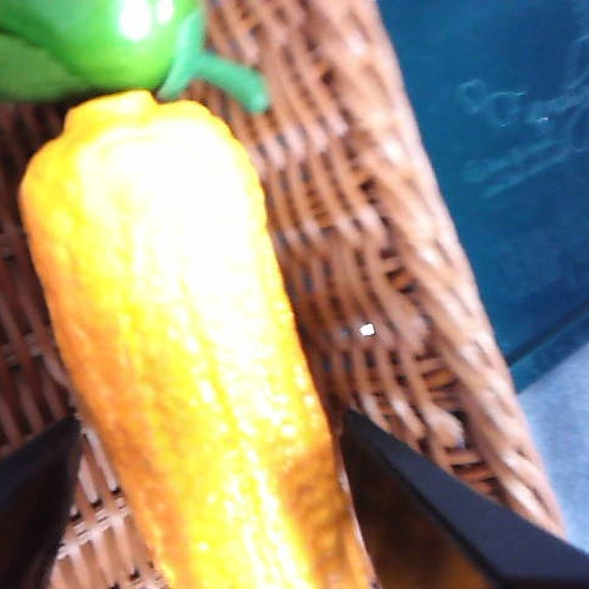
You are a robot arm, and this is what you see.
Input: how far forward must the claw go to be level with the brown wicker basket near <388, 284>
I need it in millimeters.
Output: 6 mm
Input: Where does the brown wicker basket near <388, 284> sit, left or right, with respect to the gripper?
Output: Right
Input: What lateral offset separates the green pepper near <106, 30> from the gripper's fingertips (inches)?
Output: 0.8 in left
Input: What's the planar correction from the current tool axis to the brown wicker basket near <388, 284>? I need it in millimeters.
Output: 36 mm right / 32 mm up
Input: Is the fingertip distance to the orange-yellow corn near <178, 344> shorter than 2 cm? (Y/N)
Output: N
